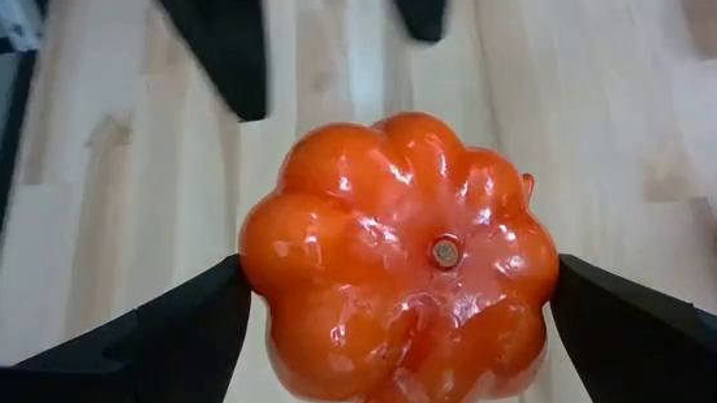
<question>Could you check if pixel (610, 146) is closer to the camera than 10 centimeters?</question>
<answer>No.</answer>
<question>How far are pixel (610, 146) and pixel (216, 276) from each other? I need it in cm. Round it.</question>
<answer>27 centimeters.</answer>
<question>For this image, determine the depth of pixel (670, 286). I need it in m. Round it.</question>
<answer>0.24 meters.</answer>
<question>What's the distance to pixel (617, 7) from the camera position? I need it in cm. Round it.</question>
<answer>30 centimeters.</answer>
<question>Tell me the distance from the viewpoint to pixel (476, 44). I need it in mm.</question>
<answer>311 millimeters.</answer>
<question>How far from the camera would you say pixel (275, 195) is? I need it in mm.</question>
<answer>96 millimeters.</answer>
